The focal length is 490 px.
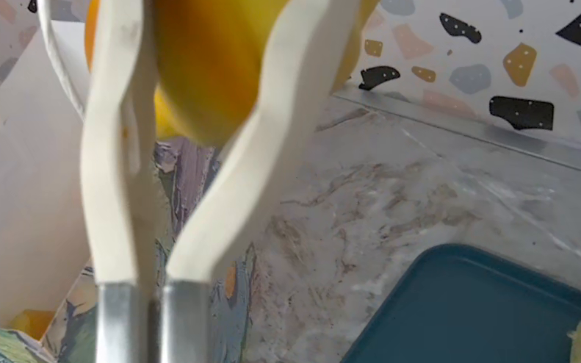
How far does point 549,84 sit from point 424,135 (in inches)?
4.20

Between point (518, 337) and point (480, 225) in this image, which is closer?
point (518, 337)

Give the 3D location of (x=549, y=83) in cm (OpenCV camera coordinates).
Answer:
(22.1, -7.7, 54.2)

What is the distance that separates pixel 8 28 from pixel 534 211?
2.080ft

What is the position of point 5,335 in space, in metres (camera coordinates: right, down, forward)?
(-0.109, 0.055, 0.165)

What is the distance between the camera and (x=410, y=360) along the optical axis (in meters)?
0.41

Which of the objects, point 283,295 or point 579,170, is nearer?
point 283,295

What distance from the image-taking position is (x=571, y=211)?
19.83 inches

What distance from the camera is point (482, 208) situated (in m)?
0.51

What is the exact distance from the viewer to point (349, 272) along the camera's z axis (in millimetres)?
479

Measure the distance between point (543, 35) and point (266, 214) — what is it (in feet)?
1.65

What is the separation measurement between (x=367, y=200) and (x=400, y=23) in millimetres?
174

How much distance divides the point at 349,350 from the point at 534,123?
293 mm

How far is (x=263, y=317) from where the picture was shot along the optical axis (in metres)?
0.45

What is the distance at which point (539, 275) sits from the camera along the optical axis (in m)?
0.45

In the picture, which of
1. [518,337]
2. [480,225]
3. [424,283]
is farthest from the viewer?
[480,225]

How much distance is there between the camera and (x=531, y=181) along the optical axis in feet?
1.74

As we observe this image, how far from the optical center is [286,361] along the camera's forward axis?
424 millimetres

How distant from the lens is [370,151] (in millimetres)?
575

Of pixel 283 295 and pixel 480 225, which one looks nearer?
pixel 283 295

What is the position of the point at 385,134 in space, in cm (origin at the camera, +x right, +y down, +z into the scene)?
(9.3, -4.3, 58.8)

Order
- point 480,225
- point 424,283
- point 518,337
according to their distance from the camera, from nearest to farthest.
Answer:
point 518,337 → point 424,283 → point 480,225

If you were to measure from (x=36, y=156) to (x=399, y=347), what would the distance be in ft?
1.02
